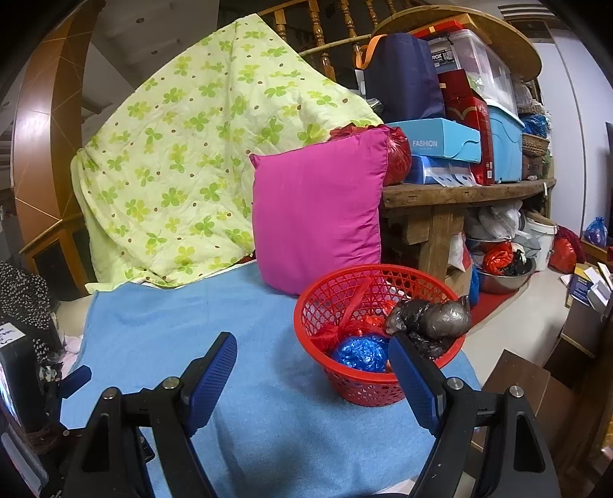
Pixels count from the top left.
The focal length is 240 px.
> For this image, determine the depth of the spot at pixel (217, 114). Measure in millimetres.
923 millimetres
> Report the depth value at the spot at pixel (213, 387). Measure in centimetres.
8.4 centimetres
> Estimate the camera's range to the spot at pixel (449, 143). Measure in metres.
0.481 metres
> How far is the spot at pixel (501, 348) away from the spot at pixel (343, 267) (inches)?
35.9 inches
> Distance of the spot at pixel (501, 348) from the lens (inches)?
29.3 inches
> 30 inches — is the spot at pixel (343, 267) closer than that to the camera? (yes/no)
yes
